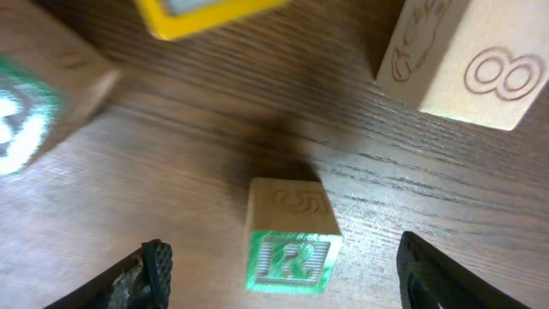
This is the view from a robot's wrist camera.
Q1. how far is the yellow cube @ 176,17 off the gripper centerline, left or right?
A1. Left 0.020 m.

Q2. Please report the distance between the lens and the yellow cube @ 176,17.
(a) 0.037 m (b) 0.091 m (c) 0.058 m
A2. (c) 0.058 m

